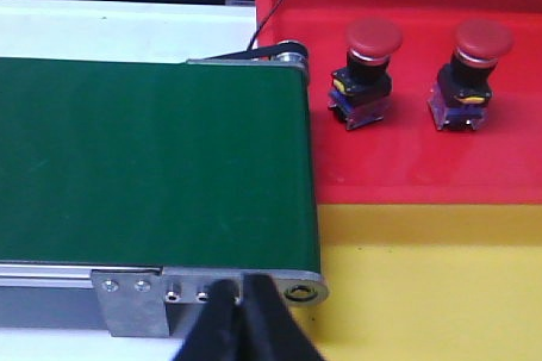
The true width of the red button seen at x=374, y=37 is 1.4 inches.
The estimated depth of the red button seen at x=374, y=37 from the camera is 15.0 inches.
